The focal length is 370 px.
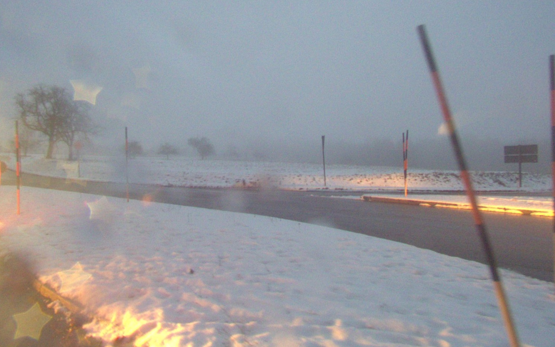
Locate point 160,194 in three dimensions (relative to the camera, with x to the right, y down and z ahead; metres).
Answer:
(-5.01, 0.89, 15.72)

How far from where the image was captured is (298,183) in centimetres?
2314

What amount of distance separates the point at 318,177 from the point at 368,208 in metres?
12.4

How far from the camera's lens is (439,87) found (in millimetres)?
2356

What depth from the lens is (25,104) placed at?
149 feet

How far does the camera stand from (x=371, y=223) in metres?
8.71

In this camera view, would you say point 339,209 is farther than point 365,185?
No

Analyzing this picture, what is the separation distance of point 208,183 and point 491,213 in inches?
658

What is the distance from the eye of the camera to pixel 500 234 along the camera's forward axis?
7.52 meters

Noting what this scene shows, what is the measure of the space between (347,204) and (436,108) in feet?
34.0

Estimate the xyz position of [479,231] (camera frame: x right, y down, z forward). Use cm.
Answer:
(417, 116, 801)

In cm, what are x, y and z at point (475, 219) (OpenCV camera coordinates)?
(481, 108, 940)

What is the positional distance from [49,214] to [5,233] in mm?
2086

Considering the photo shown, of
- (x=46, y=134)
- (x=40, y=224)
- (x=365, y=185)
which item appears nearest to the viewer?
(x=40, y=224)

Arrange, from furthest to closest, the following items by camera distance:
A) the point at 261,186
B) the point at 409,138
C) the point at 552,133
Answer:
1. the point at 261,186
2. the point at 409,138
3. the point at 552,133

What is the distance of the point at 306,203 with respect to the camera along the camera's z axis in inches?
490

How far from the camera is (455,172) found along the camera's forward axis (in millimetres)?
31213

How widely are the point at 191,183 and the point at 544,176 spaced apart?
1502 inches

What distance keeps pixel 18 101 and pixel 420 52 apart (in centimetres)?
5415

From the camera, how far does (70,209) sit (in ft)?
31.4

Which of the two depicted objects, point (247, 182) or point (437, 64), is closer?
point (437, 64)

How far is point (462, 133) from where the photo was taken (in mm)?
2353

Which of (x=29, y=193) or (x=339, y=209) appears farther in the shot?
(x=29, y=193)
